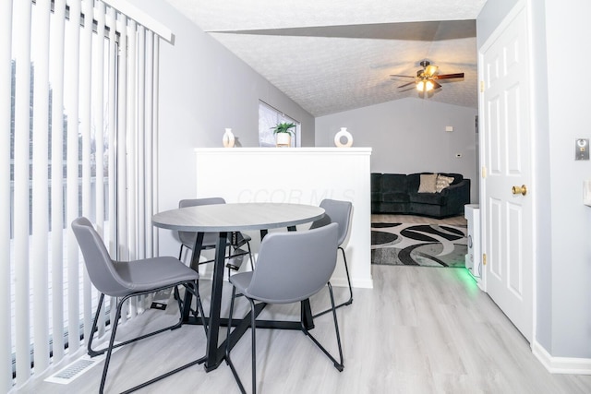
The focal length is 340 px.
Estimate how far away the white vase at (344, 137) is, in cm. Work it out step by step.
Endpoints: (343, 127), (343, 147)
Physical size: about 17.6 cm
Size in pixels = 147 - 127 = 20 px
Depth = focal length * physical size / size in pixels = 340 * 17.6 / 20 = 299.2 cm
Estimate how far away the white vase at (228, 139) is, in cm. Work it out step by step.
Endpoints: (228, 128), (228, 147)
Physical size: about 18.4 cm
Size in pixels = 147 - 128 = 19 px
Depth = focal length * physical size / size in pixels = 340 * 18.4 / 19 = 329.3 cm
